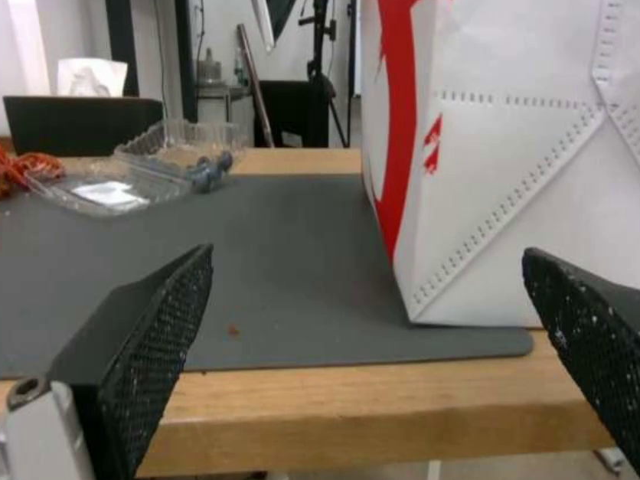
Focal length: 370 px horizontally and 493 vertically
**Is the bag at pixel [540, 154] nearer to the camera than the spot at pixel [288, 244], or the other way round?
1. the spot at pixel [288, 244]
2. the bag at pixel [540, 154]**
2

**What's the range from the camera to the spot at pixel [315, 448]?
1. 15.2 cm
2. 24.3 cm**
1

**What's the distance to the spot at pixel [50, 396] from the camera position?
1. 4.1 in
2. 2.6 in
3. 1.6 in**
2

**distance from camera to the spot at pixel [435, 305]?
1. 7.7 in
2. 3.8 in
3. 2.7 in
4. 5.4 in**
1

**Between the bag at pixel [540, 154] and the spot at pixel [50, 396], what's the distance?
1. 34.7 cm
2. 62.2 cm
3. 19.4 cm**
3

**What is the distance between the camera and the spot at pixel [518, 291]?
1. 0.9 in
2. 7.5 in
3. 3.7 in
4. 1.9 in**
2

